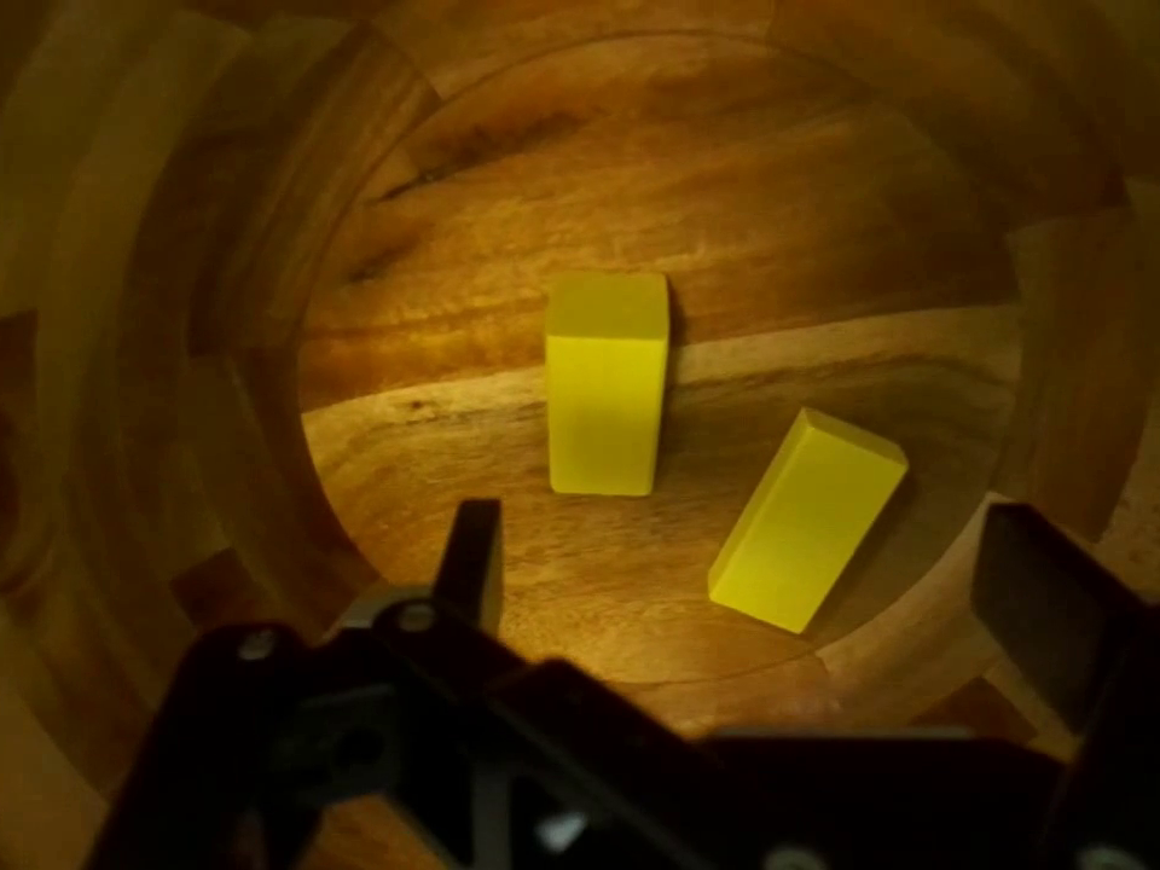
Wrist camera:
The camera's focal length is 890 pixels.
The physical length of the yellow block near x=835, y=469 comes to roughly 6cm.
